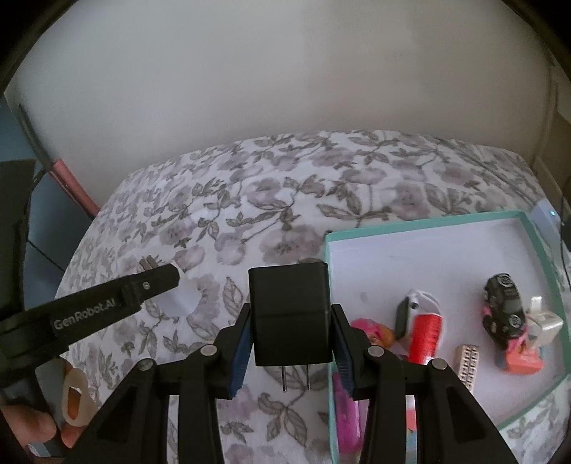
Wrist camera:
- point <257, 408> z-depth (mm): 169
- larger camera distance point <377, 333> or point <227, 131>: point <227, 131>
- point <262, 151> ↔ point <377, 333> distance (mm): 394
